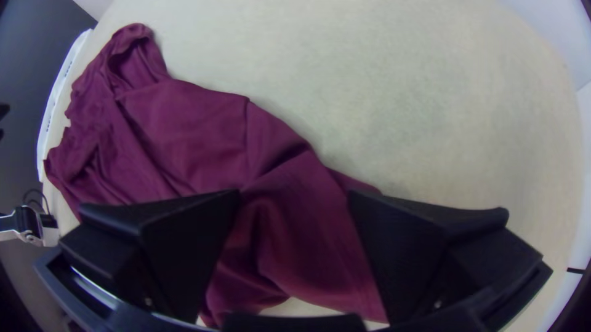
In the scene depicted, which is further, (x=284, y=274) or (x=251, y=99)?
(x=251, y=99)

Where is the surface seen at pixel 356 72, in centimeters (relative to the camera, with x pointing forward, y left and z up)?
(15.5, -4.8, 5.4)

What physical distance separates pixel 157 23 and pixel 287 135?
0.291m

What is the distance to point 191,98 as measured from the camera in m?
0.150

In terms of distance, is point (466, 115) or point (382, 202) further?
point (466, 115)

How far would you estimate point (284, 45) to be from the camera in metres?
0.174

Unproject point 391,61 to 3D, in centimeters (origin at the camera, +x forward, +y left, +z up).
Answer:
(15.2, -7.8, 6.5)

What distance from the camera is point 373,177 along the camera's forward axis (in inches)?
5.30

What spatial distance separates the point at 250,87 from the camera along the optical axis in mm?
169

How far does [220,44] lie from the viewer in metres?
0.190

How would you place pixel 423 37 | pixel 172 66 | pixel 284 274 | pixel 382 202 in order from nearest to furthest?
pixel 382 202
pixel 284 274
pixel 423 37
pixel 172 66

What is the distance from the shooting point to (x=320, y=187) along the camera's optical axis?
0.120 m

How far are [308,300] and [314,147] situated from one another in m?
0.105

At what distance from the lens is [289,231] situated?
0.374ft

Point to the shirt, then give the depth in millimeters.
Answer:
(307, 227), 116 millimeters

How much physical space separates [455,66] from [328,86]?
0.121 meters

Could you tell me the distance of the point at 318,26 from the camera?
17.3cm

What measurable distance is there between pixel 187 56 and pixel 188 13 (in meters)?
0.089
